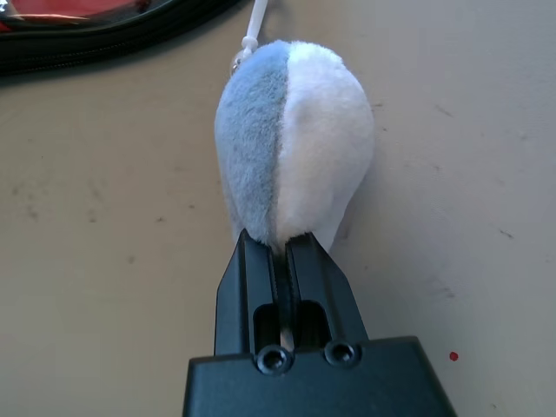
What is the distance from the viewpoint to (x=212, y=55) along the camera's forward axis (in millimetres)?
174

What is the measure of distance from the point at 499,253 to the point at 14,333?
0.230 metres

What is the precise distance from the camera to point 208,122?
6.64 inches

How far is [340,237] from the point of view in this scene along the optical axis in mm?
154

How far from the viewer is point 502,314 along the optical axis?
0.151 m

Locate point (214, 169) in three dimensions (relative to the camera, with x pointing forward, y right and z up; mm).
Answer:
(166, -29, 19)

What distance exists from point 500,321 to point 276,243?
0.115m

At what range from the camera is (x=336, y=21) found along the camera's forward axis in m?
0.163

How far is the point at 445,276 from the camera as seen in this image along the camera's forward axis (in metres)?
0.152

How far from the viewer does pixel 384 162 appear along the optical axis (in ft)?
0.516

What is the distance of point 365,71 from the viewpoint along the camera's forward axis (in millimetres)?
160

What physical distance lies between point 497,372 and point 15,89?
0.886 feet

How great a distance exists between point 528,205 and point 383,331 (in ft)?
0.290

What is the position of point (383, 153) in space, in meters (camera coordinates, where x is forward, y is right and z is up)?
(0.158, 0.051, 0.025)
